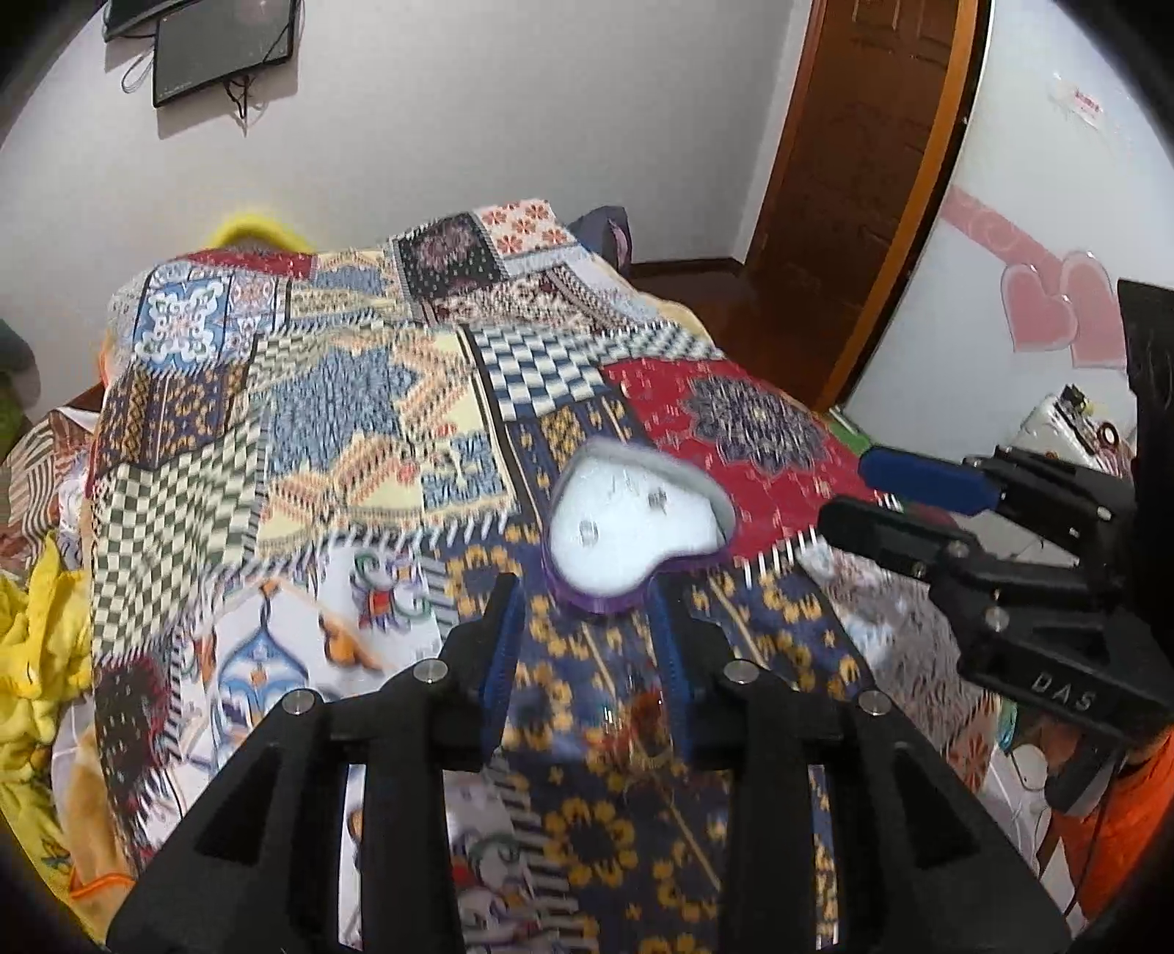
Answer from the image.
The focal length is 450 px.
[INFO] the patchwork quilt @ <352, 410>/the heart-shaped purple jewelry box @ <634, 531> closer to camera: The heart-shaped purple jewelry box
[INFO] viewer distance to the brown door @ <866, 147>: 113.0 cm
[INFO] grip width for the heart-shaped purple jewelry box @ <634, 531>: 9.2 cm
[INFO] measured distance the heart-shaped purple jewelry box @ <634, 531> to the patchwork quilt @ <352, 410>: 20.2 cm
